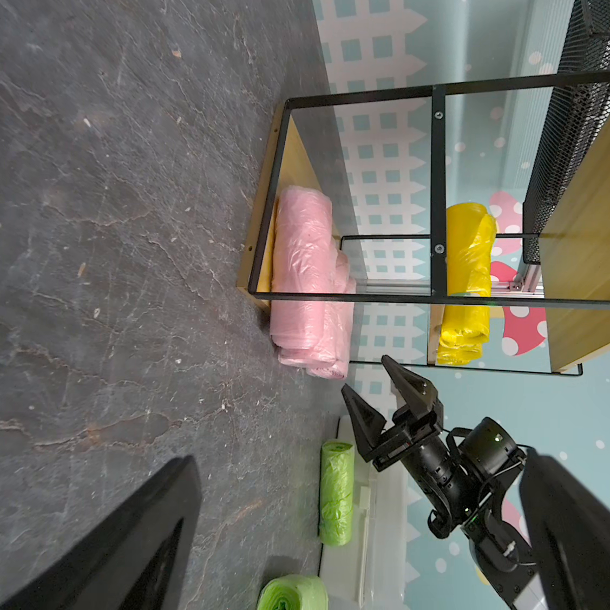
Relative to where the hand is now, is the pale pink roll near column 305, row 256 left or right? Left.
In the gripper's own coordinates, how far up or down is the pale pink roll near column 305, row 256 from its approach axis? Down by 5.1 centimetres.
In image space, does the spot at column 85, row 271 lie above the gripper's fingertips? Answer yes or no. Yes.
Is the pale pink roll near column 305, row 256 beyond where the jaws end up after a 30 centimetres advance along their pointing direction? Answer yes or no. No.
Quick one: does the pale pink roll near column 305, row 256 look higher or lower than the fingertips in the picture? Higher.
